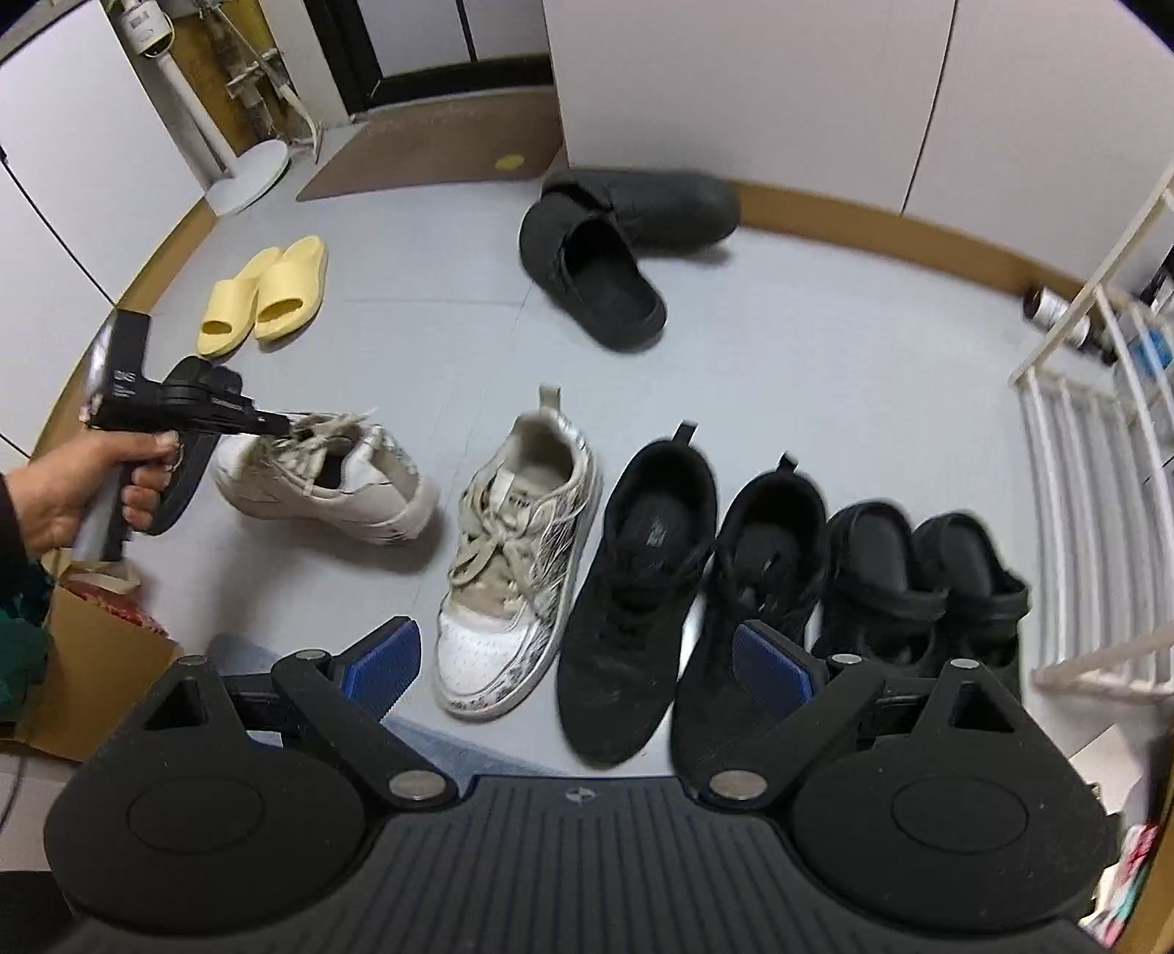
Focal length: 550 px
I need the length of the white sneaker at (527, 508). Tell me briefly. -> Around 29.9 cm long.
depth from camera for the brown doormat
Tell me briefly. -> Estimated at 93.5 cm.
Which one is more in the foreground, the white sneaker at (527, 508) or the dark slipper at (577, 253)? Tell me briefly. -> The white sneaker, by the look of it.
